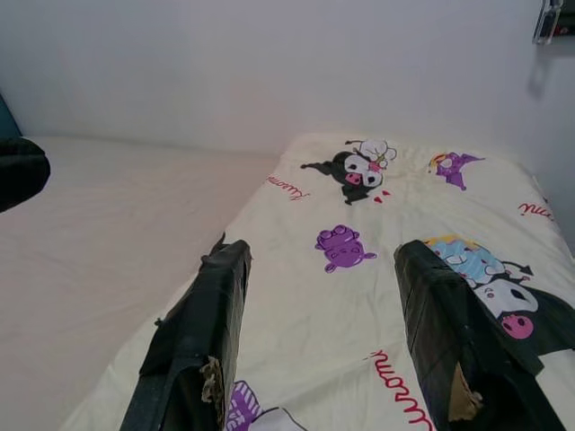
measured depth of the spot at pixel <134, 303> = 26.7 inches
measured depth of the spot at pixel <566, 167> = 33.7 inches
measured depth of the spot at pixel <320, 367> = 18.9 inches
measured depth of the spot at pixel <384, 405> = 17.2 inches
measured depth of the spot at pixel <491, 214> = 28.7 inches
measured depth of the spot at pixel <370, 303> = 22.4 inches
